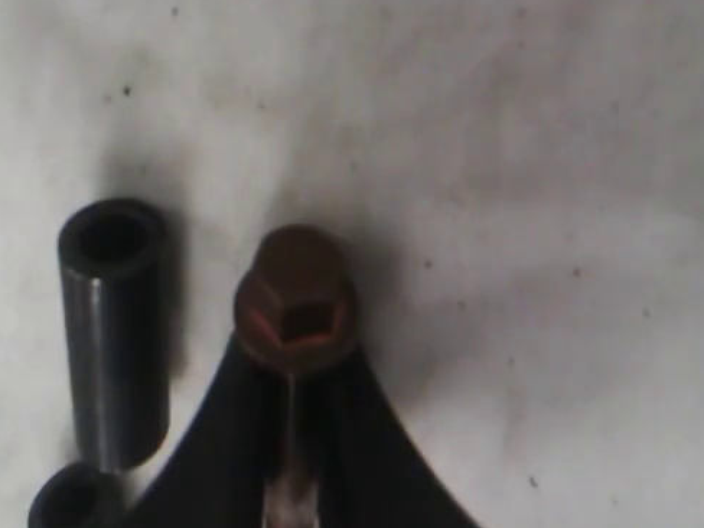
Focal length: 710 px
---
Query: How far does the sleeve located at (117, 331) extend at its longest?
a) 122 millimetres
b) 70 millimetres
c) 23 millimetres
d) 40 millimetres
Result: d)
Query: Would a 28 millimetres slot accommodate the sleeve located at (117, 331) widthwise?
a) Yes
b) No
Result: a)
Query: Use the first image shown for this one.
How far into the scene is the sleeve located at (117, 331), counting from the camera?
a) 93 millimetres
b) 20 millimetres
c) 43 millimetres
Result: a)
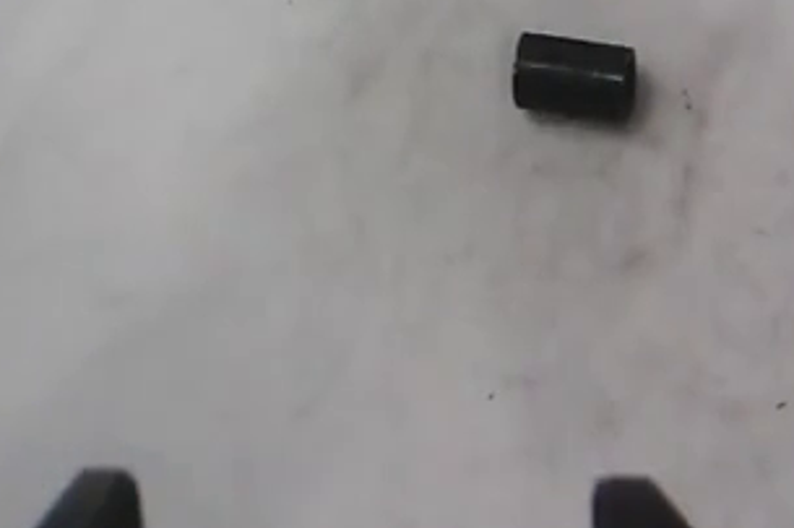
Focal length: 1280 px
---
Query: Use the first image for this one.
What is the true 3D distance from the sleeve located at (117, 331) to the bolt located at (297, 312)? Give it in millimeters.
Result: 26 millimetres
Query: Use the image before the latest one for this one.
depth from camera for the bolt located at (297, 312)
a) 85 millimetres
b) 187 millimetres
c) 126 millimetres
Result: a)
